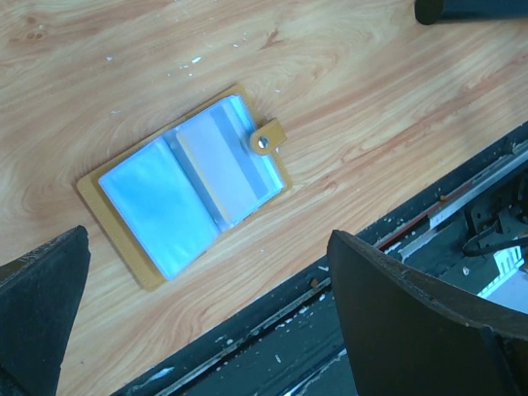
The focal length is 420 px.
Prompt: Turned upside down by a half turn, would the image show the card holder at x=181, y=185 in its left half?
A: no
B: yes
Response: A

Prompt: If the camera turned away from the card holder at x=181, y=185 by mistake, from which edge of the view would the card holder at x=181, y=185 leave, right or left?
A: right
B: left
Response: B

